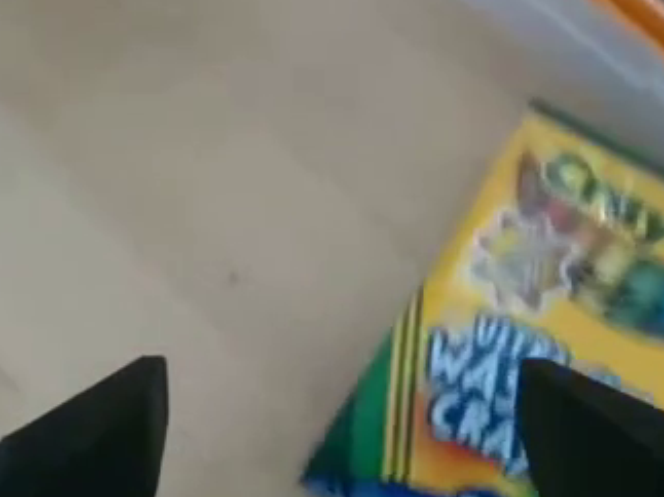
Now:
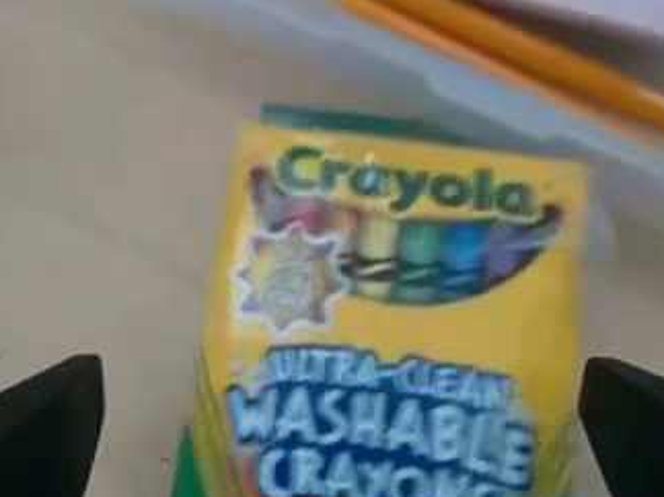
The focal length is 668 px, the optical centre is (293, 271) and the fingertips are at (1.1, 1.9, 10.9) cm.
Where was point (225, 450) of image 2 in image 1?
[412, 375]
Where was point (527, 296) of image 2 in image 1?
out of view
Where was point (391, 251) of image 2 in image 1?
[620, 277]
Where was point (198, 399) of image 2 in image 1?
[405, 325]
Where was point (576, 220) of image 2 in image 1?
out of view
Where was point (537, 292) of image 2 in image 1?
out of view
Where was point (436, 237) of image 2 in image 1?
out of view
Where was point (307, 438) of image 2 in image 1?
[484, 397]
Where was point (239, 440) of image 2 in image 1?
[427, 373]
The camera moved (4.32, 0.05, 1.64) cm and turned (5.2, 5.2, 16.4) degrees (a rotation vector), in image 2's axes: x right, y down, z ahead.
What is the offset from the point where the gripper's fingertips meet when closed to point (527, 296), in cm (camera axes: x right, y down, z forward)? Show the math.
Same point in image 1: out of view, so can't triangulate
Estimated depth ≈ 13.3 cm
Right of the camera = (x − centre x) × depth ÷ focal length = (527 − 293) × 13.3 ÷ 668 = 4.7 cm
Down from the camera = (y − centre y) × depth ÷ focal length = (296 − 271) × 13.3 ÷ 668 = 0.5 cm
Offset = (right, down, depth) − fingertips = (4.7, 0.5, 13.3) − (1.1, 1.9, 10.9) = (3.6, -1.4, 2.4) cm
Is that point where the fingertips would close? no
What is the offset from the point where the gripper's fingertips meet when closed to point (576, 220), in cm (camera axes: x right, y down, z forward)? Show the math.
Same point in image 1: out of view, so can't triangulate
Estimated depth ≈ 13.8 cm
Right of the camera = (x − centre x) × depth ÷ focal length = (576 − 293) × 13.8 ÷ 668 = 5.8 cm
Down from the camera = (y − centre y) × depth ÷ focal length = (220 − 271) × 13.8 ÷ 668 = -1.1 cm
Offset = (right, down, depth) − fingertips = (5.8, -1.1, 13.8) − (1.1, 1.9, 10.9) = (4.7, -3.0, 2.9) cm
Is that point where the fingertips would close? no
